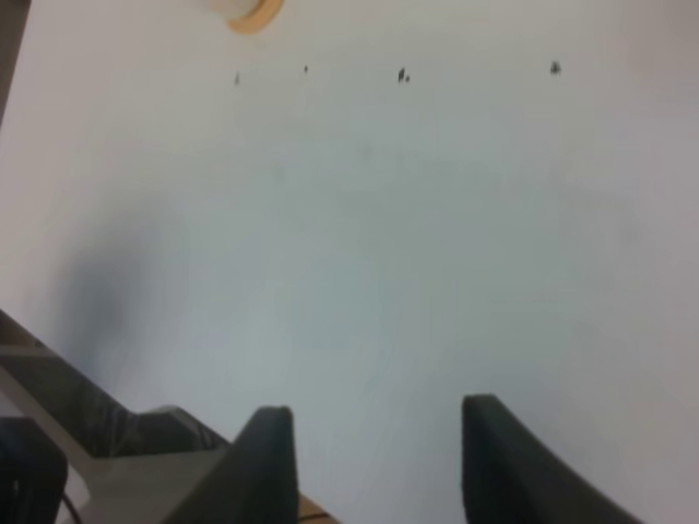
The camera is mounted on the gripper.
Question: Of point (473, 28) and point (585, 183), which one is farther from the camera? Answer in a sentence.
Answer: In this photo, of point (585, 183) and point (473, 28), the more distant one is point (473, 28).

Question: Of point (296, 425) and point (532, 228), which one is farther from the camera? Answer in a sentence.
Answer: In this photo, of point (532, 228) and point (296, 425), the more distant one is point (296, 425).

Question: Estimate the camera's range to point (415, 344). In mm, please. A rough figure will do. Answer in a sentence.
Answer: The estimated depth of point (415, 344) from the camera is 327 millimeters.

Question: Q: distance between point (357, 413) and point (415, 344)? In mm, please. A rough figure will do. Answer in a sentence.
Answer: The Euclidean distance from point (357, 413) to point (415, 344) measures 51 millimeters.

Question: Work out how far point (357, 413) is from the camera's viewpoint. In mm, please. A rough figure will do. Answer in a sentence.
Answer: Seen from the camera, point (357, 413) lies at a depth of 345 millimeters.

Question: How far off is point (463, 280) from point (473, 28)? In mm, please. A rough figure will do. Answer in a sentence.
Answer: The distance of point (473, 28) from point (463, 280) is about 127 millimeters.

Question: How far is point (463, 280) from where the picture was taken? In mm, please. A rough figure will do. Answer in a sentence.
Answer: The depth of point (463, 280) is 314 millimeters.

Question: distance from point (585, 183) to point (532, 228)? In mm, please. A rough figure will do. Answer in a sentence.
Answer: The direct distance between point (585, 183) and point (532, 228) works out to 29 millimeters.

